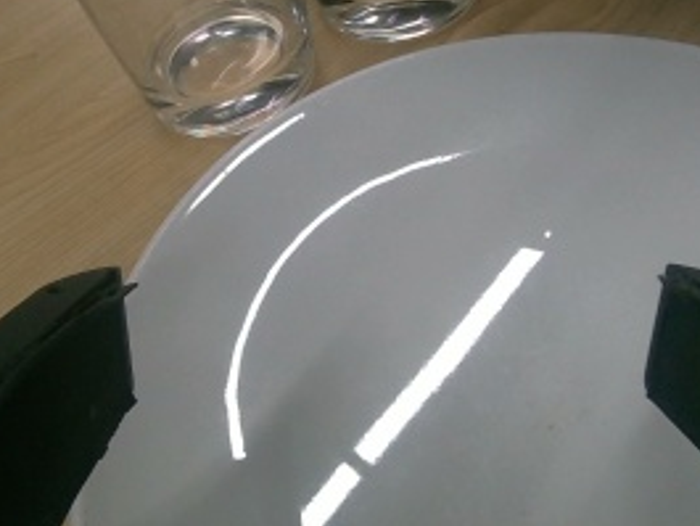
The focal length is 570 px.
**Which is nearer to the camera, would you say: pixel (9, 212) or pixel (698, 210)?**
Pixel (698, 210).

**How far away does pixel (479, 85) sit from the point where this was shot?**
16.5 centimeters.

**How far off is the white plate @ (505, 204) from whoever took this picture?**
15.5 centimeters.

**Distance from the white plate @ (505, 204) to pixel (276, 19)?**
8.8 centimeters.

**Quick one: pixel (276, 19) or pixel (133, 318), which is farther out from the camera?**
Pixel (276, 19).

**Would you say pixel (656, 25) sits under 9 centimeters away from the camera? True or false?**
False.

